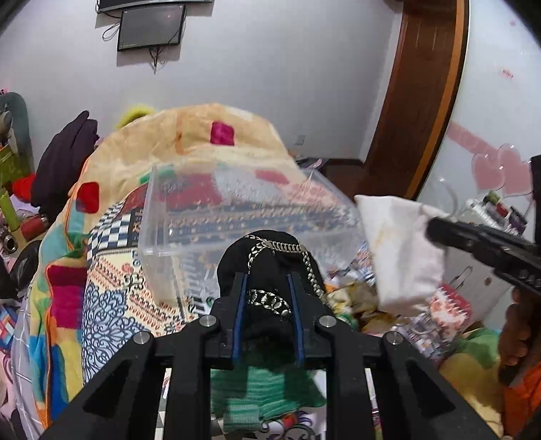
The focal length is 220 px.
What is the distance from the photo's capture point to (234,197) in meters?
0.400

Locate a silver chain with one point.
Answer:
[267, 244]

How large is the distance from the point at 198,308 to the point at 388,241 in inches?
7.39

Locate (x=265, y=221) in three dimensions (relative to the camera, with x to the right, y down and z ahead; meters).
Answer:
(-0.007, 0.002, 0.339)

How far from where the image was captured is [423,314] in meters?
0.236

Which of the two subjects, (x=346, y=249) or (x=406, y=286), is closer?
(x=406, y=286)

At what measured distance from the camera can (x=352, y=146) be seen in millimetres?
2124

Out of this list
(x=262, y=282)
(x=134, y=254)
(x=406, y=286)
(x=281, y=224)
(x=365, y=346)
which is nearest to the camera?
(x=365, y=346)

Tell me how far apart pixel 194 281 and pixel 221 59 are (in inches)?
58.19

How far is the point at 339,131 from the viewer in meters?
1.926

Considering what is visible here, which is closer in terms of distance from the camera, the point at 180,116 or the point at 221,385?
the point at 221,385

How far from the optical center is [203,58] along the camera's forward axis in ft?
3.570

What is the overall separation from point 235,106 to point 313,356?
1.614 m

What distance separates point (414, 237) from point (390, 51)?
7.866ft

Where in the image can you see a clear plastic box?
(240,221)

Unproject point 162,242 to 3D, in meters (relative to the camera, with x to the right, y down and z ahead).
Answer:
(-0.137, 0.028, 0.256)

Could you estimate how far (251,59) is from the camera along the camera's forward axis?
3.983 ft

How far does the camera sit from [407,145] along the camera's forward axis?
1.655 m

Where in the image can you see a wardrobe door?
[491,117]

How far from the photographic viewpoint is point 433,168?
1013 millimetres
